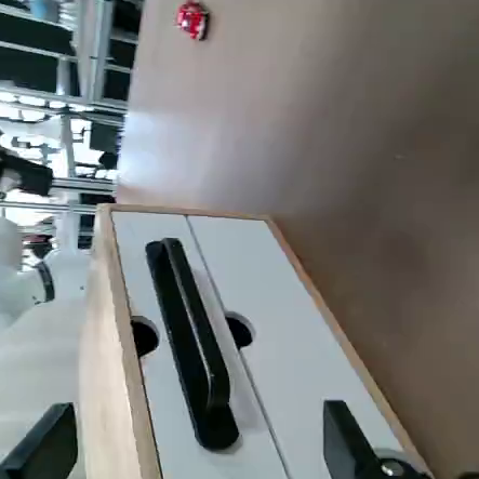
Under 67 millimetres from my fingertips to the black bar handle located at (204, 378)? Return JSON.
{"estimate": false}
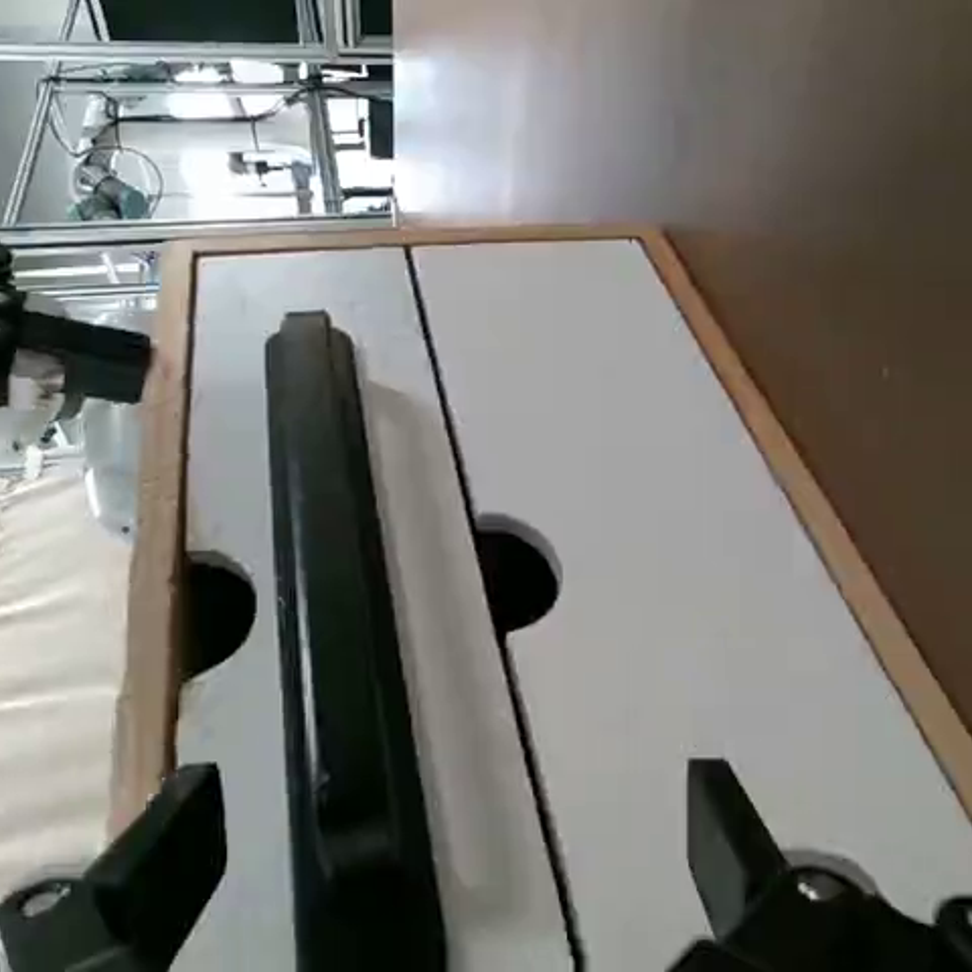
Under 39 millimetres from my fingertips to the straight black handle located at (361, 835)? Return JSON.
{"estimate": true}
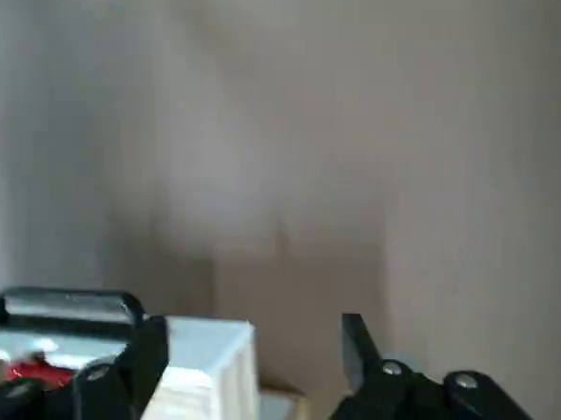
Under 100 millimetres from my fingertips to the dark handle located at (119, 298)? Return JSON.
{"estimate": false}
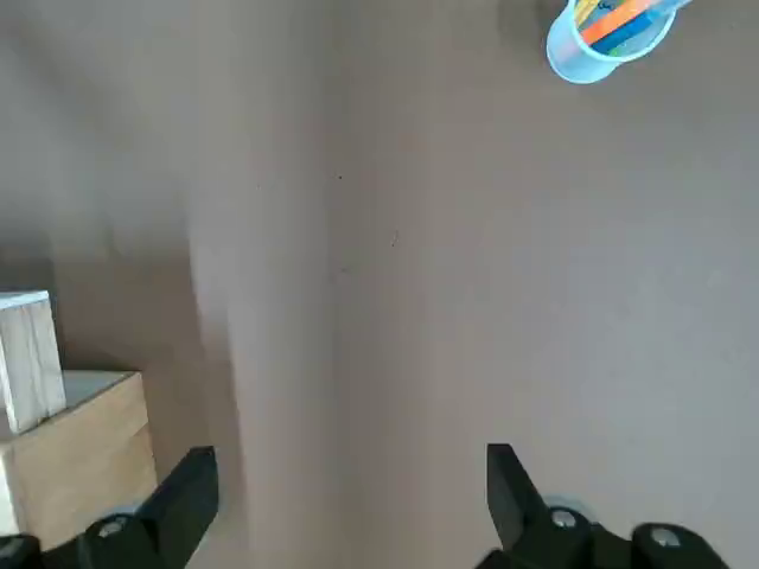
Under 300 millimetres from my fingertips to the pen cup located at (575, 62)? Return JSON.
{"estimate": false}
